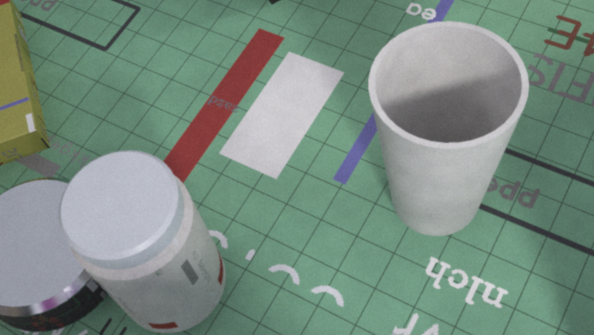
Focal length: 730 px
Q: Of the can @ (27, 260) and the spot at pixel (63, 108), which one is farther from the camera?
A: the spot at pixel (63, 108)
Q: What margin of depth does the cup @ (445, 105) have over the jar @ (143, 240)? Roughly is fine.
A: ~0.08 m
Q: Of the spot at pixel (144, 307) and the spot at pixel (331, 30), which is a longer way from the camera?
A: the spot at pixel (331, 30)
